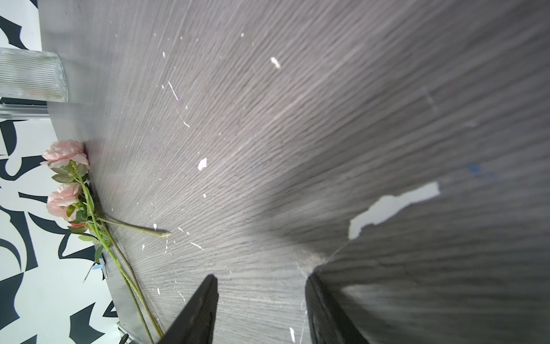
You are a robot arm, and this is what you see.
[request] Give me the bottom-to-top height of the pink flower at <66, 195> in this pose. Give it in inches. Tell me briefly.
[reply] It's 2.7 inches tall.
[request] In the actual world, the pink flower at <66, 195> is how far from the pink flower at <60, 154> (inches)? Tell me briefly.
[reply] About 3.6 inches.
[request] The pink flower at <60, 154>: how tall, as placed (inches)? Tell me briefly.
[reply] Its top is 2.2 inches up.
